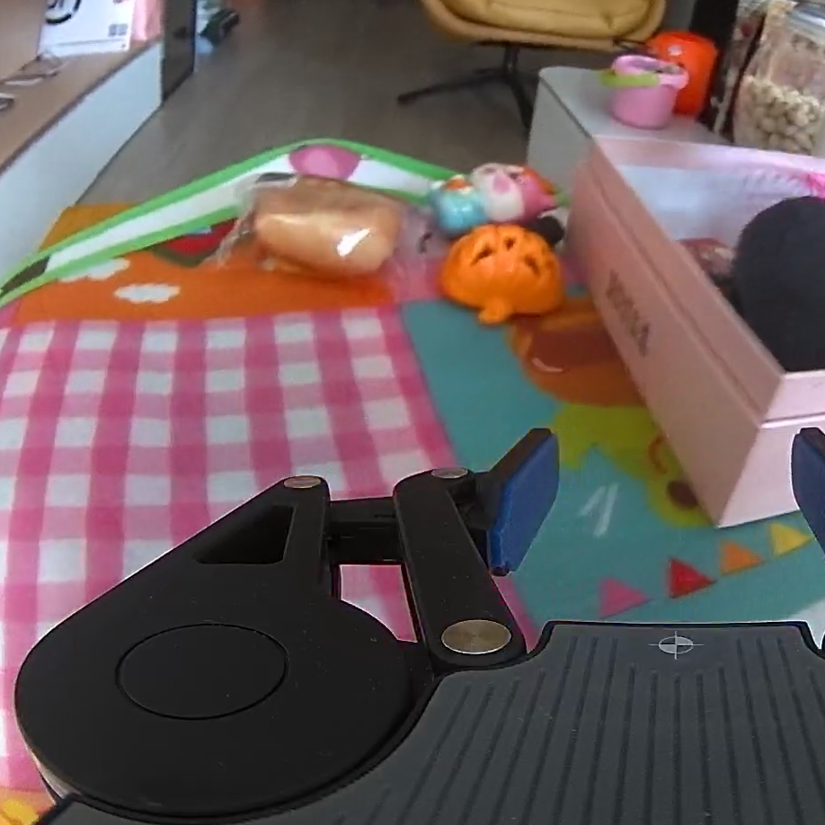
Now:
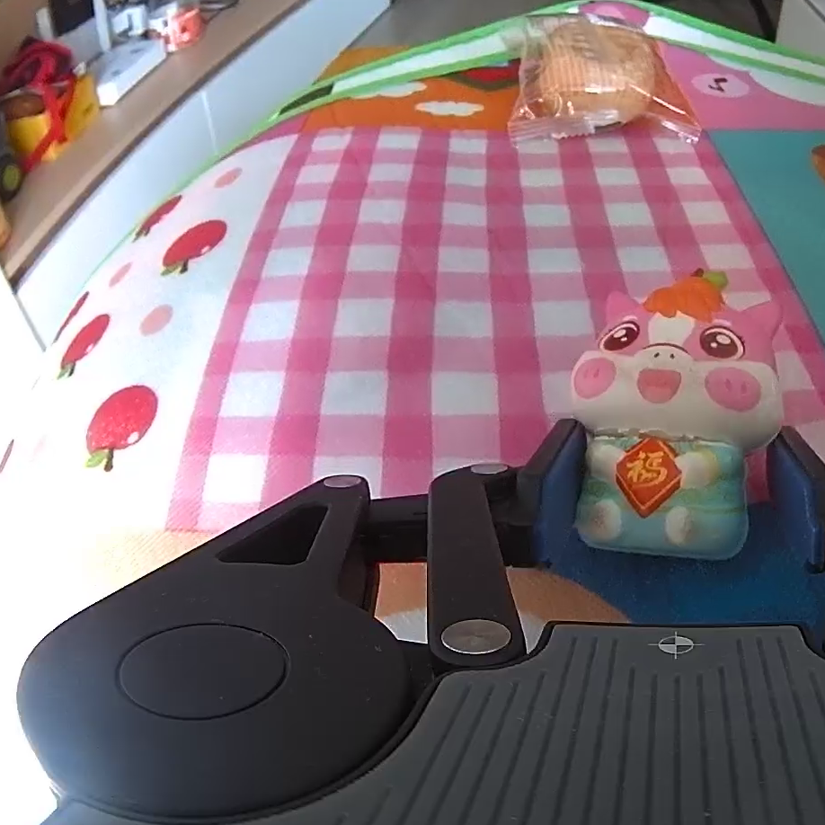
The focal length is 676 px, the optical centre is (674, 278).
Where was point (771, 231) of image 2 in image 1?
[454, 429]
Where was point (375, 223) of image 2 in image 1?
[69, 447]
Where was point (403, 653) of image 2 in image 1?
on the gripper
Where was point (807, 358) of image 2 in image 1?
hidden
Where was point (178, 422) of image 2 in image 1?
out of view
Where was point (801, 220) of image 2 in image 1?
[487, 411]
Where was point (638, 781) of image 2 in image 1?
on the gripper
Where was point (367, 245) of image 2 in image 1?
[62, 475]
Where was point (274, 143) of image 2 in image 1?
out of view
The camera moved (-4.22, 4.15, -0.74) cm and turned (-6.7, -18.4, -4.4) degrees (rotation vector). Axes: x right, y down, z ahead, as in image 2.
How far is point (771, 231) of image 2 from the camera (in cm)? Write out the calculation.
Same point in image 1: (454, 429)
Lens distortion: too large to triangulate
Depth by eye ≈ 25.8 cm
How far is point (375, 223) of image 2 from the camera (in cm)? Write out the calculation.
Same point in image 1: (69, 447)
Lens distortion: too large to triangulate
Depth by eye ≈ 22.2 cm
